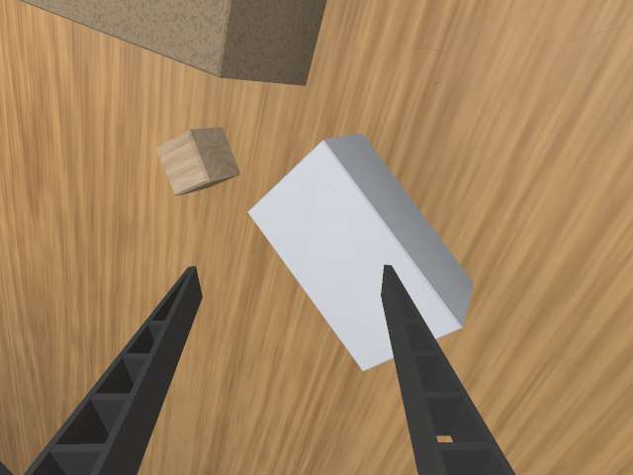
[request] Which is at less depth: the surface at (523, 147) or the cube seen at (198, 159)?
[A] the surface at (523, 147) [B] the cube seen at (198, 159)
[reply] [A]
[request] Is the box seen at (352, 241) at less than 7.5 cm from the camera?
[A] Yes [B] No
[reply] [B]
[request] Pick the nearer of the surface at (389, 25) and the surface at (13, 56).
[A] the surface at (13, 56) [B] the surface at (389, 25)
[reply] [B]
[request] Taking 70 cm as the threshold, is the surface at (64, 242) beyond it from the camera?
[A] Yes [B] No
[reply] [B]
